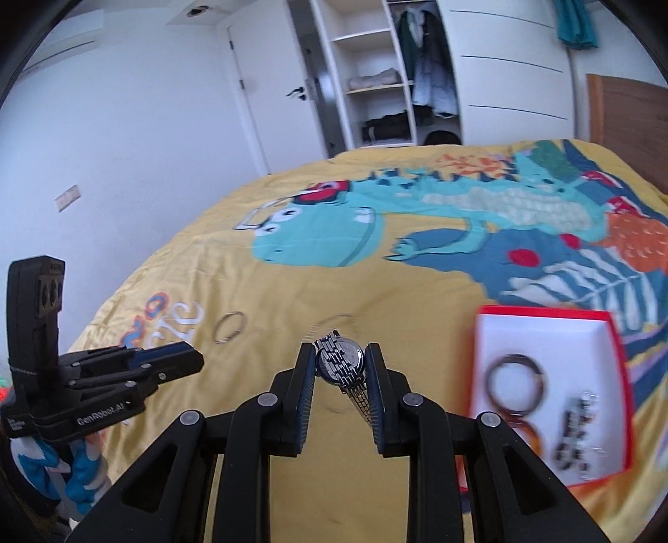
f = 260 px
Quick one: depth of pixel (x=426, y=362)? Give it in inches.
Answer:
Approx. 10.7 in.
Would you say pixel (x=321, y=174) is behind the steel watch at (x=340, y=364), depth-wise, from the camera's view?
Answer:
Yes.
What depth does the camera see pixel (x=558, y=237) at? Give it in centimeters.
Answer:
Approx. 35.6 cm.
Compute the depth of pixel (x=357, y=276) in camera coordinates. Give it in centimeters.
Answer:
Approx. 41.3 cm.
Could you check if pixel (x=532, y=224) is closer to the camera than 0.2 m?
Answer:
No.
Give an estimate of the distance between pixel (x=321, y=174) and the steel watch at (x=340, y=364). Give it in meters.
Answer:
Approx. 0.951 m.
